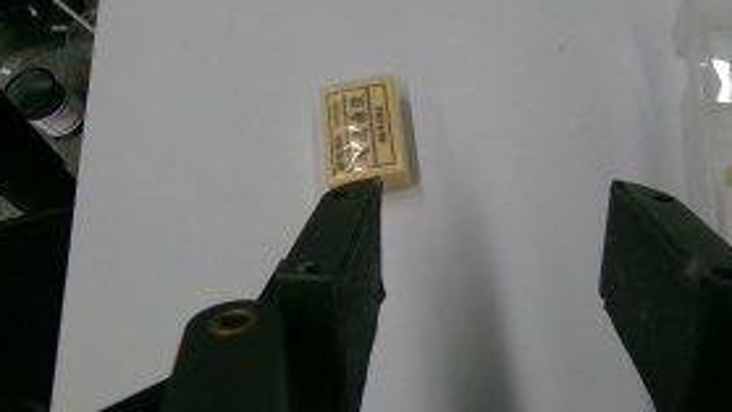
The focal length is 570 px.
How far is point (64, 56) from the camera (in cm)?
110.9
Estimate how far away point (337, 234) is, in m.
0.083
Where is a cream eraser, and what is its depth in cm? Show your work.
Pixel: (363, 119)
Opposite edges: (324, 140), (402, 131)
Apparent size = √((402 − 324)² + (140 − 131)²) = 79 px
Actual size ≈ 2.3 cm
Distance from the camera = focal length × actual size ÷ apparent size = 570 × 2.3 ÷ 79 = 16.6 cm
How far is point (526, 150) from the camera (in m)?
0.169
